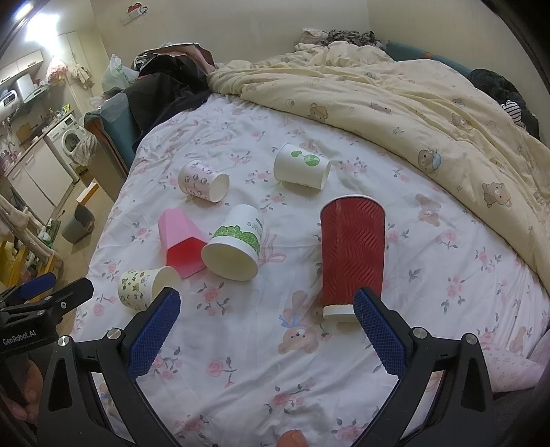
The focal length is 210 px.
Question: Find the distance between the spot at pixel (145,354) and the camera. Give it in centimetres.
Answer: Approximately 6.7 centimetres.

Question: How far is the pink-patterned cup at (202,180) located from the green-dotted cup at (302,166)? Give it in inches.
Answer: roughly 6.4 inches

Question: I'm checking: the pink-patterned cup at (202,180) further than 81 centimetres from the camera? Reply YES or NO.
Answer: NO

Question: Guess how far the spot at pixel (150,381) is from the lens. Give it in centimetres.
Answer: Somewhere near 18.0 centimetres.

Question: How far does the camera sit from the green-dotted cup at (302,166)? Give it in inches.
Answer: The depth is 12.6 inches.

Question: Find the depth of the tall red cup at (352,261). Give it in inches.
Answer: I'd estimate 7.8 inches.

